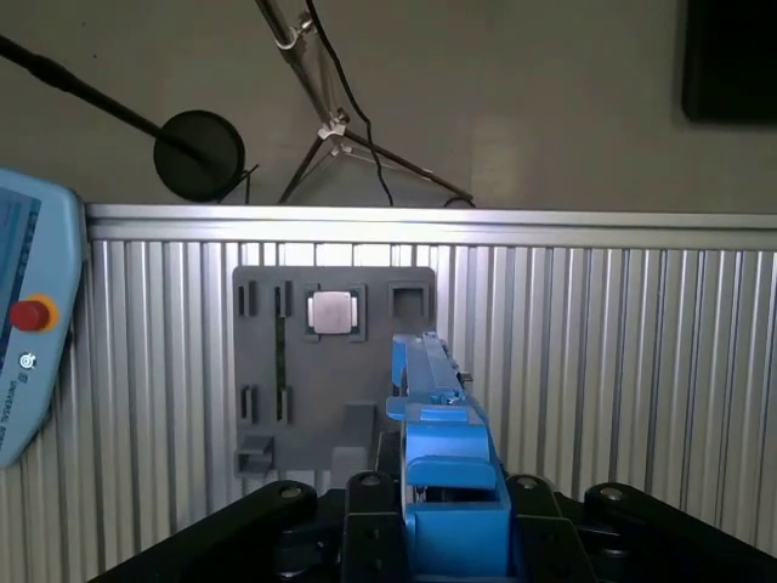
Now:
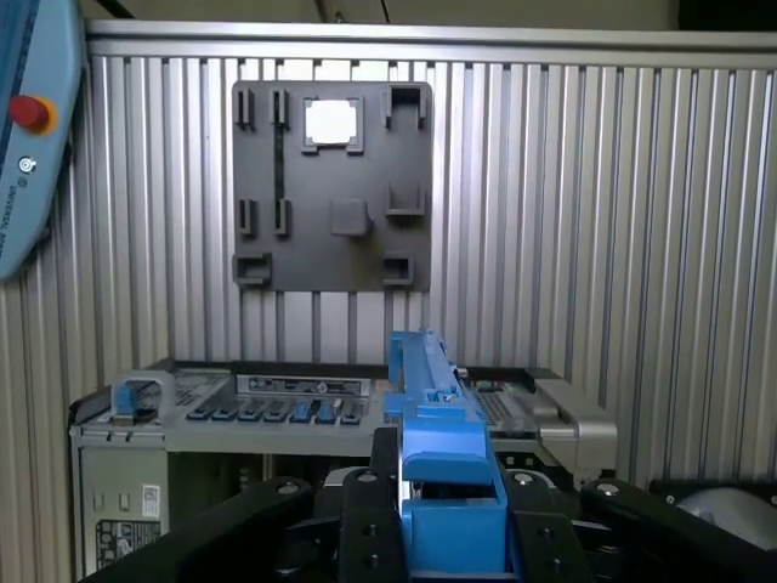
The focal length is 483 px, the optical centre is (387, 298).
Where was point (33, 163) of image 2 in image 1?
[33, 358]
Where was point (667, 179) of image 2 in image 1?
[671, 359]
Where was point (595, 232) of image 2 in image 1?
[598, 413]
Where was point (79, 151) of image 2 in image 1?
[80, 333]
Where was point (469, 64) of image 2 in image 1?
[472, 247]
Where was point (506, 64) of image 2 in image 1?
[511, 247]
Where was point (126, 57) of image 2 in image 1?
[127, 241]
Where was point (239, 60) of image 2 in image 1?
[240, 243]
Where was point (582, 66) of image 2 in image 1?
[587, 248]
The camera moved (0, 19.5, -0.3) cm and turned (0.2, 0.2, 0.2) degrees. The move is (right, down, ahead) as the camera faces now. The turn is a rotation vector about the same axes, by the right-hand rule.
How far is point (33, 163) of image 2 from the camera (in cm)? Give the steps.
Same point in image 1: (33, 358)
Lens distortion: small
With the camera's turn undone = (33, 358) rotated by (-0.2, -0.2, -0.2) degrees = (30, 361)
Shift in y = 361 - 163 = 198 px
Pixels from centre = 361 - 298 = 63 px
Depth = (focal length × move down - pixels from centre × move ahead) / shift = (483 × 19.5 - 63 × (-0.3)) / 198 = (9418.5 - (-18.9)) / 198 = 9437.4 / 198 = 47.7 cm
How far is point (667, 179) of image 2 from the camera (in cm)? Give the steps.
Same point in image 1: (671, 359)
Lens distortion: small
With the camera's turn undone = (671, 359) rotated by (-0.2, -0.2, -0.2) degrees = (669, 360)
Shift in y = 360 - 179 = 181 px
Pixels from centre = 360 - 298 = 62 px
Depth = (focal length × move down - pixels from centre × move ahead) / shift = (483 × 19.5 - 62 × (-0.3)) / 181 = (9418.5 - (-18.6)) / 181 = 9437.1 / 181 = 52.1 cm
